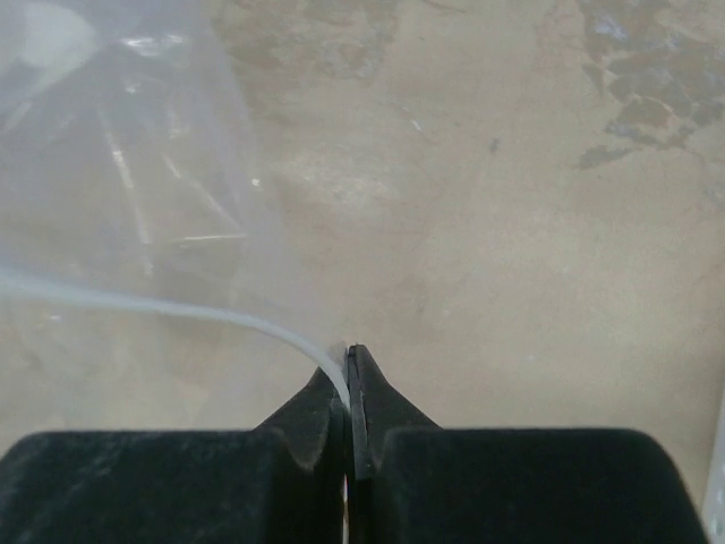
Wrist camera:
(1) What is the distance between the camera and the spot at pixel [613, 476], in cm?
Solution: The spot at pixel [613, 476] is at a depth of 3 cm.
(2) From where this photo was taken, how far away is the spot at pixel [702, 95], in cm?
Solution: Looking through the camera, the spot at pixel [702, 95] is about 31 cm away.
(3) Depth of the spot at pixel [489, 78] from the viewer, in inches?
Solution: The spot at pixel [489, 78] is at a depth of 13 in.
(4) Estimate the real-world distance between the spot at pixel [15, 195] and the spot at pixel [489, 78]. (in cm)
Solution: As the crow flies, the spot at pixel [15, 195] to the spot at pixel [489, 78] is 37 cm.
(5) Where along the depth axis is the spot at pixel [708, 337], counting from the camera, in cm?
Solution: The estimated depth of the spot at pixel [708, 337] from the camera is 28 cm.
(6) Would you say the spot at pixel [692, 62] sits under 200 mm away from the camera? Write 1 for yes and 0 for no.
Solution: 0
